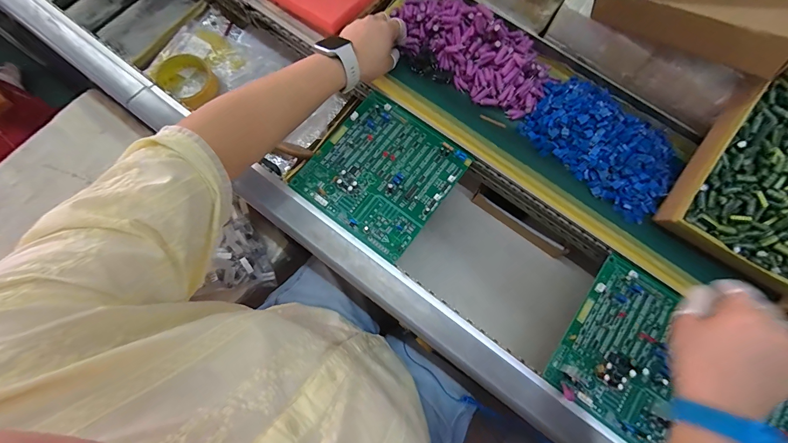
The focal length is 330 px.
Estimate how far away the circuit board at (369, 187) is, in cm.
45.7
